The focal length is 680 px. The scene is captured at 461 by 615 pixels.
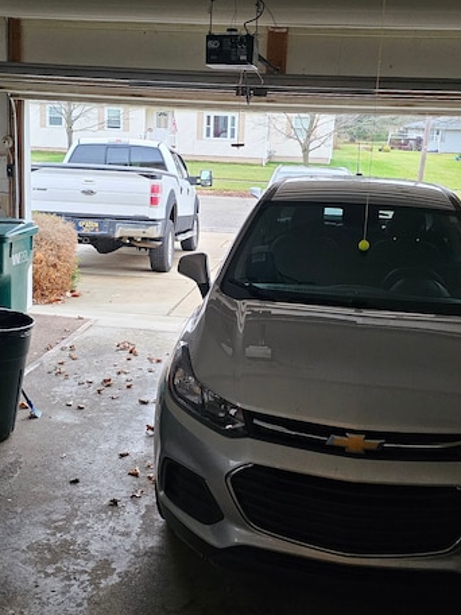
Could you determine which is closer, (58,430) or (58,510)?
(58,510)

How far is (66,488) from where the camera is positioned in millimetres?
4051

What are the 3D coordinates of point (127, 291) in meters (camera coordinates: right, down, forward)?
(-1.41, -0.22, 9.35)

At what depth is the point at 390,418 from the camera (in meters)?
2.64

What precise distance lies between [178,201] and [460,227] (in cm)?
735

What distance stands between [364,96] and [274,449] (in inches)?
201

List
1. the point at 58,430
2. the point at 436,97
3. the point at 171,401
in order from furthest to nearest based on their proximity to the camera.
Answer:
the point at 436,97
the point at 58,430
the point at 171,401

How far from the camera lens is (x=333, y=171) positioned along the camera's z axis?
5.12 meters

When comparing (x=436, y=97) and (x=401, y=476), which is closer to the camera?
(x=401, y=476)

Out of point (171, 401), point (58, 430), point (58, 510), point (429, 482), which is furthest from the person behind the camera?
point (58, 430)

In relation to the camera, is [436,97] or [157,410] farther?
[436,97]

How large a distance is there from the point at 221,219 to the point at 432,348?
13995mm

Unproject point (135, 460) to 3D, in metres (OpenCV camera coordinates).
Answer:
(-0.61, 0.97, 4.44)

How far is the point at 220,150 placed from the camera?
23.7 m

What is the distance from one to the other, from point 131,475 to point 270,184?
2099 millimetres

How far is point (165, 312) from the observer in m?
8.36

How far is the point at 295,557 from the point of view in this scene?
2656 mm

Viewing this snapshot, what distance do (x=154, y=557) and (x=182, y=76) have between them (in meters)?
4.83

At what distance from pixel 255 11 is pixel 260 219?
9.93ft

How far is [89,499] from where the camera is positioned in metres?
3.94

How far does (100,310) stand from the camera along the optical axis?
8306 millimetres

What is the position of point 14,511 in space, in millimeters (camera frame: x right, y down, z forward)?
(-1168, 1097, 3767)

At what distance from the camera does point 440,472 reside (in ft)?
8.48
